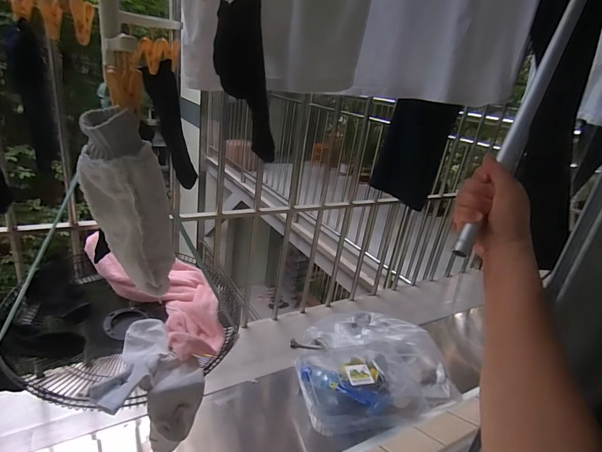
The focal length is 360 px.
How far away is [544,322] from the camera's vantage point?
0.364 metres

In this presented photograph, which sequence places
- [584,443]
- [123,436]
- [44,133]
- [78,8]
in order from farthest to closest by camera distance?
1. [123,436]
2. [44,133]
3. [78,8]
4. [584,443]

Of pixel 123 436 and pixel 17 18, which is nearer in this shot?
pixel 17 18

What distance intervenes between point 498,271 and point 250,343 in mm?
897

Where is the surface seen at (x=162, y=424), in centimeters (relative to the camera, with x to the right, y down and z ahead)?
(-20.0, 28.4, 50.6)

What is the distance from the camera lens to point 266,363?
110.4 centimetres

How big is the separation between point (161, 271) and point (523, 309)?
1.233ft

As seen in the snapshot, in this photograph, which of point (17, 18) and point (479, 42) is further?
point (479, 42)

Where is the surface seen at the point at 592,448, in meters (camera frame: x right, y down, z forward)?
(0.220, 0.169, 0.291)

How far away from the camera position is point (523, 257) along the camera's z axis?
0.396 meters

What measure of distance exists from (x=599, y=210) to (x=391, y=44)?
510mm

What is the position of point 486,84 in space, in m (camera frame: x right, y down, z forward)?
(0.328, -0.252, 0.671)

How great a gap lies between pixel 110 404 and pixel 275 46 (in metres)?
0.579

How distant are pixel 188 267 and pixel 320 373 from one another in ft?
1.473

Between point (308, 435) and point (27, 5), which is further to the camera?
point (308, 435)

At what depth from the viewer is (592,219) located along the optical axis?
0.353 meters

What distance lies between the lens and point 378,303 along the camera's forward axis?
4.815ft

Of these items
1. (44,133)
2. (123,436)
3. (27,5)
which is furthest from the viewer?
(123,436)

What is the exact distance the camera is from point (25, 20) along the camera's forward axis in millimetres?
526

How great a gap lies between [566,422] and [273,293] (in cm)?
100.2

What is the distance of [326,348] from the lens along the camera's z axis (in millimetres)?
1118

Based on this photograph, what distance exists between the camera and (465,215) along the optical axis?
1.397 feet

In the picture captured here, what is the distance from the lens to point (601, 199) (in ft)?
1.136
